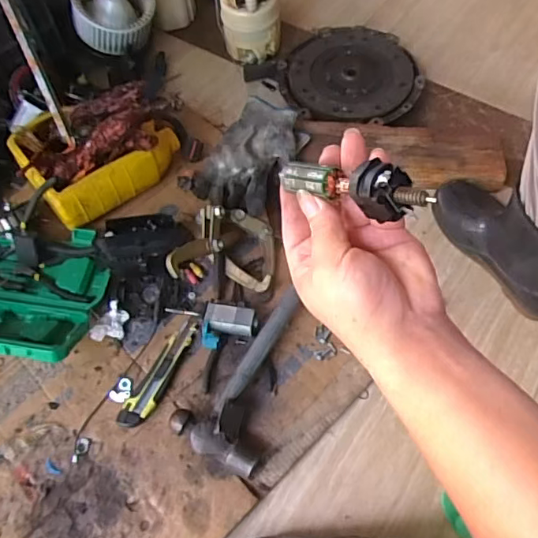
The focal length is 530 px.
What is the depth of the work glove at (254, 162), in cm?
82.5
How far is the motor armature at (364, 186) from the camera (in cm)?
32.3
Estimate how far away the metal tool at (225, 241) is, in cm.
75.4
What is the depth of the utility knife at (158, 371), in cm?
71.5
